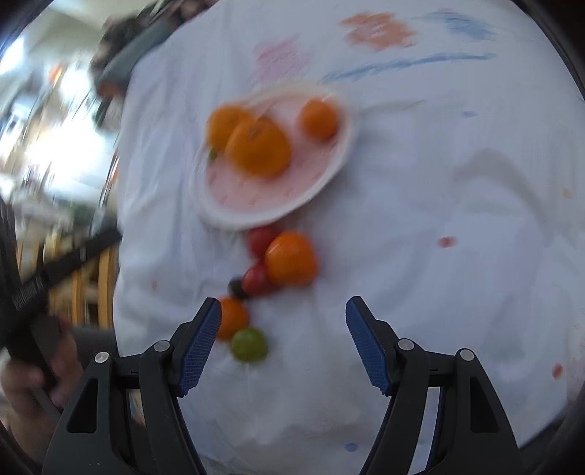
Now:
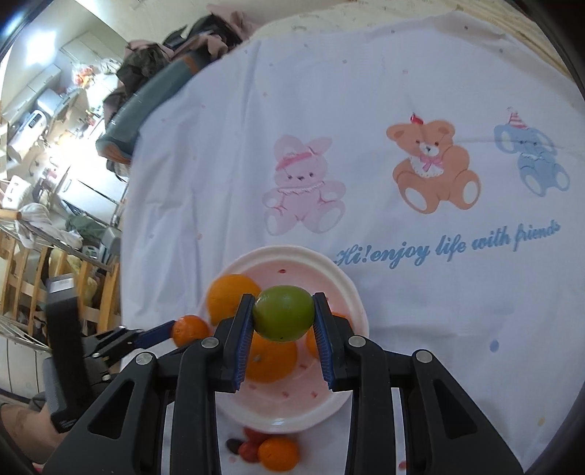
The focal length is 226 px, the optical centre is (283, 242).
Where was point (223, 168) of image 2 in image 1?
[212, 73]
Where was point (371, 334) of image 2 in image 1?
[354, 117]
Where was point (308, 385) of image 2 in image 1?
[306, 175]
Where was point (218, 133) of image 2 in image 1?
[204, 57]
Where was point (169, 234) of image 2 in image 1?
[165, 130]
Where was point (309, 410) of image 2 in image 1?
[314, 186]
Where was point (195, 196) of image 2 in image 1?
[188, 97]
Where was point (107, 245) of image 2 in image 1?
[98, 224]
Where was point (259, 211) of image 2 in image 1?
[245, 84]
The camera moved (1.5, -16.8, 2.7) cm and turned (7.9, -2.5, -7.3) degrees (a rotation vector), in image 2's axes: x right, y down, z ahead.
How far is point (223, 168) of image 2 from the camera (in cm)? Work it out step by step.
Same point in image 1: (212, 73)
Lens distortion: too large to triangulate
Depth by eye ≈ 34.4 cm
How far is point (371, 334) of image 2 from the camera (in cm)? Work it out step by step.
Same point in image 1: (354, 117)
Lens distortion: too large to triangulate
Depth by eye ≈ 17.6 cm
